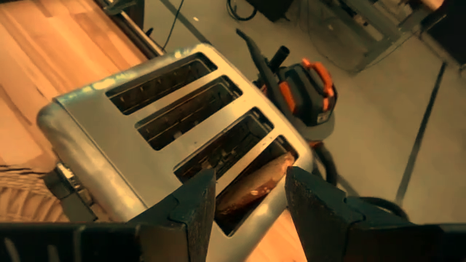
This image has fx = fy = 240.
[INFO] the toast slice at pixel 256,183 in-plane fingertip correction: Right by 18 mm / down by 89 mm
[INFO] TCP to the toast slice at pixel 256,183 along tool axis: 131 mm
